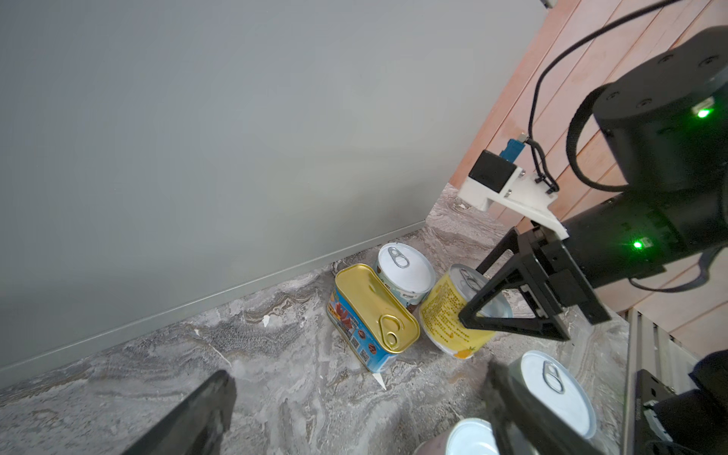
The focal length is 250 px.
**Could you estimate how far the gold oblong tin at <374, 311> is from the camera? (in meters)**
It's roughly 0.265 meters from the lens.

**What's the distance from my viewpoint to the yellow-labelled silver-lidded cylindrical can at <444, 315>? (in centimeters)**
The yellow-labelled silver-lidded cylindrical can at <444, 315> sits about 25.8 centimeters away.

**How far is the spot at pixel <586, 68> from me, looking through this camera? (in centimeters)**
Somewhere near 55.5 centimeters.

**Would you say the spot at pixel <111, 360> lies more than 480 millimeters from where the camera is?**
no

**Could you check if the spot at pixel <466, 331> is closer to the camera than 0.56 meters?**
yes

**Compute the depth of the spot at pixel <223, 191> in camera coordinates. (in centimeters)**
Estimated at 18.8 centimeters.

